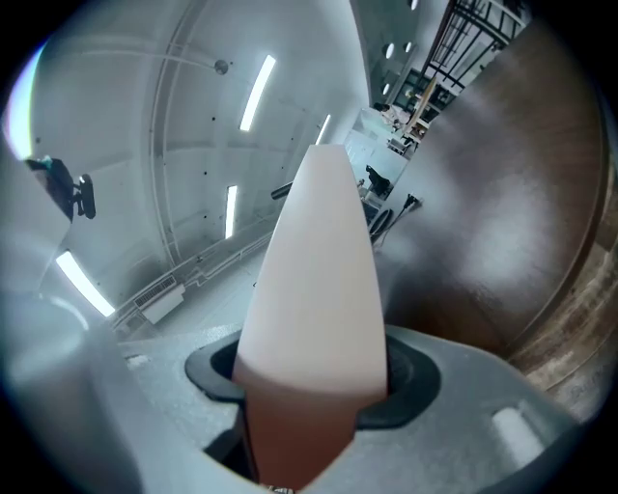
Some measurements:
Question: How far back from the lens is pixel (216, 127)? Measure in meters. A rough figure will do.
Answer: Pixel (216, 127) sits about 2.05 meters away.

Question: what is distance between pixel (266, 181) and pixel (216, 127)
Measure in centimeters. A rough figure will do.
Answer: Roughly 261 centimeters.

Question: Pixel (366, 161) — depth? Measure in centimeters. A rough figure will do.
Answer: Around 476 centimeters.

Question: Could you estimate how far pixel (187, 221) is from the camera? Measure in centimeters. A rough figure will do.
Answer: About 273 centimeters.

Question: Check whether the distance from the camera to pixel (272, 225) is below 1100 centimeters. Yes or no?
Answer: yes

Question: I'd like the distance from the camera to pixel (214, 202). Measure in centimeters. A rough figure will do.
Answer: 321 centimeters, roughly.

